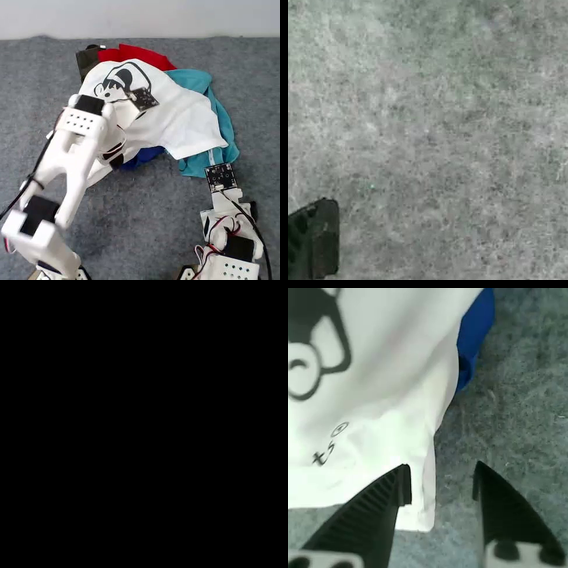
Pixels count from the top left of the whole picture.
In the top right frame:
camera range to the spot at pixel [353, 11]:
14 cm
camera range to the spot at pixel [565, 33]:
15 cm
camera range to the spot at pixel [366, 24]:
14 cm
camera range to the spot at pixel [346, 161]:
14 cm
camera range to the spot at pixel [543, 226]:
15 cm
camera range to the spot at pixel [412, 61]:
14 cm
